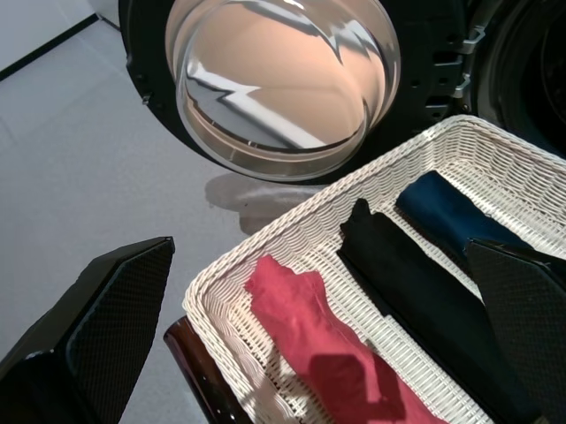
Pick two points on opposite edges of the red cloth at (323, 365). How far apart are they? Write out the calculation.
Physical size ~ 6.7 cm
Edge pixels: (304, 383), (357, 337)
Size in pixels = sqrt((357 - 304)**2 + (383 - 337)**2) = 70 px
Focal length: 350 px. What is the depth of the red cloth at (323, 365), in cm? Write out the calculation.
Depth = focal length * physical size / size in pixels = 350 * 6.7 / 70 = 33.5 cm
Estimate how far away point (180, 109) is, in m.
0.437
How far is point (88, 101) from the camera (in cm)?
122.3
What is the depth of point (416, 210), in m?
0.421
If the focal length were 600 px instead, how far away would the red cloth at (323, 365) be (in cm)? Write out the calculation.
Depth = focal length * physical size / size in pixels = 600 * 6.7 / 70 = 57.4 cm
